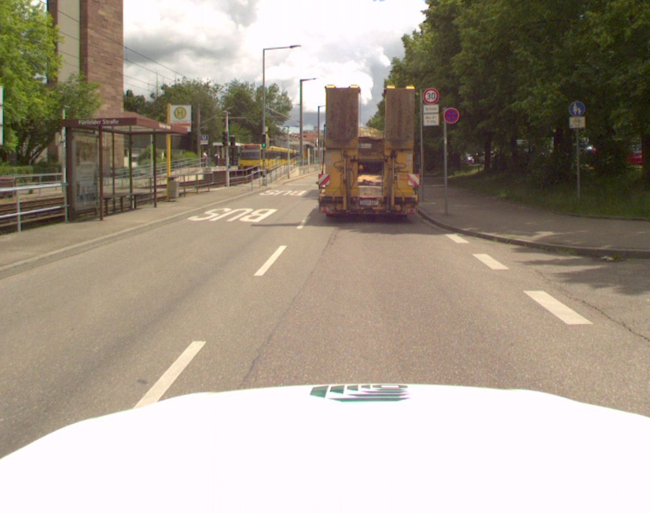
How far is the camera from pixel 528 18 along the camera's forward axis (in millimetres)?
15256

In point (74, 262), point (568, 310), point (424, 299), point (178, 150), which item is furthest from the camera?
point (178, 150)

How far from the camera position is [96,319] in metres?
6.19

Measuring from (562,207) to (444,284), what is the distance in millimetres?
10502

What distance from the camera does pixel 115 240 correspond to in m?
11.8

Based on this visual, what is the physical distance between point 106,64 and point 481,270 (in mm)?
51281

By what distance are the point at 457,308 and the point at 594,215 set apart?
962 cm

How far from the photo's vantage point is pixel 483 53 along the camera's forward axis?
16.8 metres

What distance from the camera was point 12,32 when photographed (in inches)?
1245

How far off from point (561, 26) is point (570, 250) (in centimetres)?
949

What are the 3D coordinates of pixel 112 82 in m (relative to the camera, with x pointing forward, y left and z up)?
(52.91, 18.98, 15.50)

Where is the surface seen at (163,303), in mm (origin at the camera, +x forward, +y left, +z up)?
(6807, 1748, -465)

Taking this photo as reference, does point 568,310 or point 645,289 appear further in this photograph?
point 645,289

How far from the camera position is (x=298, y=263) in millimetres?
9412

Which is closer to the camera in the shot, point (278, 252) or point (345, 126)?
point (278, 252)

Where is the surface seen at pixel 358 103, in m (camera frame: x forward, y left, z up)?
(13.91, -0.80, 3.62)

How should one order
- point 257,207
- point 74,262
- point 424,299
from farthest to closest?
point 257,207, point 74,262, point 424,299

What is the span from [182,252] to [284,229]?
388 centimetres

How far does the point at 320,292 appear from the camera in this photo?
23.9 feet

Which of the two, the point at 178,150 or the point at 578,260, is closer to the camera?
the point at 578,260

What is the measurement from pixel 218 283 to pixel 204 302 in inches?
45.7

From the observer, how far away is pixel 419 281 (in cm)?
791

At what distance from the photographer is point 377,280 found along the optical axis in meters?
7.95
